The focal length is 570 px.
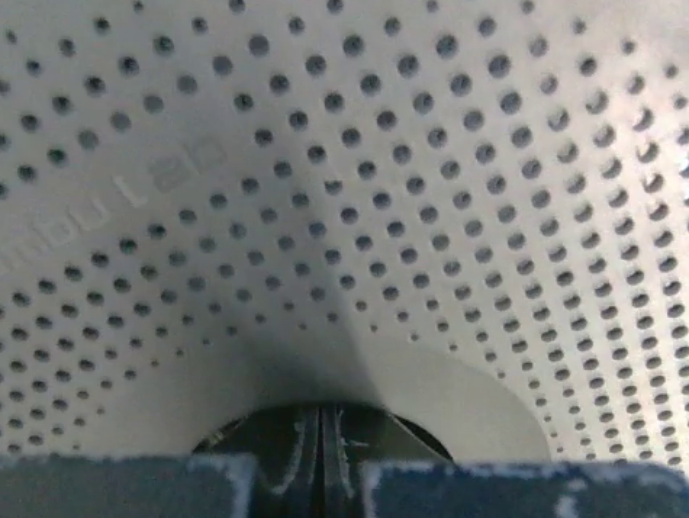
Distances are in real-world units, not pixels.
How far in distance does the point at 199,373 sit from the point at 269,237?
0.03 metres

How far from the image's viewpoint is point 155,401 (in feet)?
0.32

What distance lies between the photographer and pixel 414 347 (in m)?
0.10

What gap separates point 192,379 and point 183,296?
16mm

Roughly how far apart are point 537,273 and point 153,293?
2.46 inches

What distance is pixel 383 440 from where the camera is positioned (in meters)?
0.08

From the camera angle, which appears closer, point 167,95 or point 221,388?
point 167,95

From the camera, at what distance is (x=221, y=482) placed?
0.03 m

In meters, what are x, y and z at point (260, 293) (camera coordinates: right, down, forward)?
(-0.014, 0.006, 0.092)

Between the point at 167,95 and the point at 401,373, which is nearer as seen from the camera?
the point at 167,95

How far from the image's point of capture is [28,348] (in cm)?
9.3

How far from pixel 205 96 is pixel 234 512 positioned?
0.06 m

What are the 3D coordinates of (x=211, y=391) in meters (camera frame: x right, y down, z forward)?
(-0.024, 0.023, 0.099)

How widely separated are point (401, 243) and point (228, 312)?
1.20 inches

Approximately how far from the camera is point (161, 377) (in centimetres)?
9.7

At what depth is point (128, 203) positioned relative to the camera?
84mm

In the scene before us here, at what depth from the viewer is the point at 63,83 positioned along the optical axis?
0.252 feet

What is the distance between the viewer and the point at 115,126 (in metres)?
0.08

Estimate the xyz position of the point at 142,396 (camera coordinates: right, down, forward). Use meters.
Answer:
(-0.036, 0.024, 0.098)
